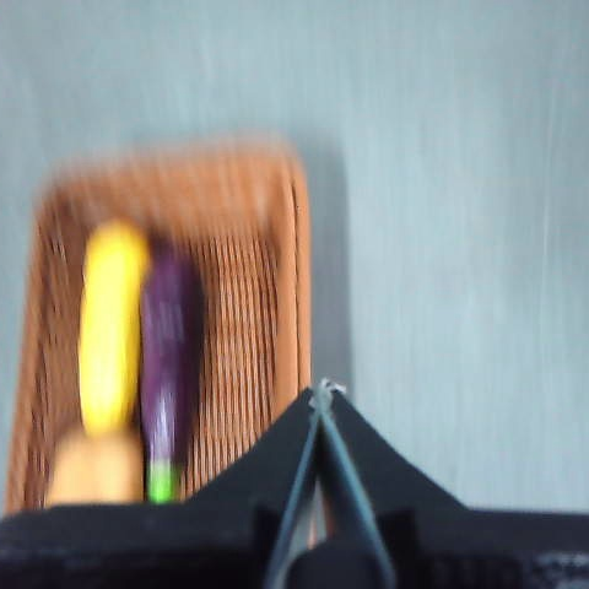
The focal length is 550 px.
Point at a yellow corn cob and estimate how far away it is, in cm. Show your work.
Pixel: (115, 254)
Edges: (102, 432), (120, 222)
Size in pixels = sqrt((120 - 102)^2 + (432 - 222)^2) = 211 px
Real size: about 14.4 cm
Distance from the camera = focal length * real size / size in pixels = 550 * 14.4 / 211 = 37.5 cm
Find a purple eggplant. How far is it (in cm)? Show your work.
Pixel: (173, 288)
Edges: (141, 376), (199, 376)
Size in pixels = 199 - 141 = 58 px
Real size: about 3.7 cm
Distance from the camera = focal length * real size / size in pixels = 550 * 3.7 / 58 = 35.1 cm
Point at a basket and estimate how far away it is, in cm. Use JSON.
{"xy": [227, 205], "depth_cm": 41.0}
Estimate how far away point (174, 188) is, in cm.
39.6
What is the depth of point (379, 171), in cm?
41.6
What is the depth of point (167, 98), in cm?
46.0
